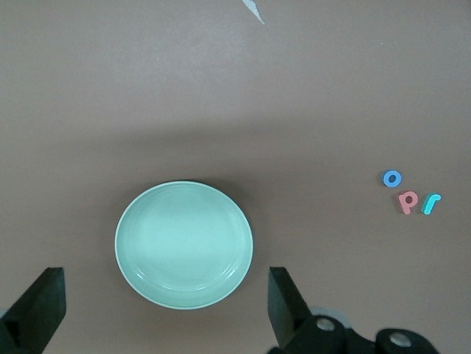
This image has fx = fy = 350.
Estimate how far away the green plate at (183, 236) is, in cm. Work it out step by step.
True span: about 19.6 cm
Edges: (122, 214), (244, 275)
Span in the image = sqrt((244 - 122)^2 + (275 - 214)^2) = 136 px
Distance from the camera = focal length * true span / span in the image = 350 * 19.6 / 136 = 50.4 cm
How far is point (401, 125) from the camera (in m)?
0.478
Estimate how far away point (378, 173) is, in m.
0.491
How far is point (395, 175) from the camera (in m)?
0.486
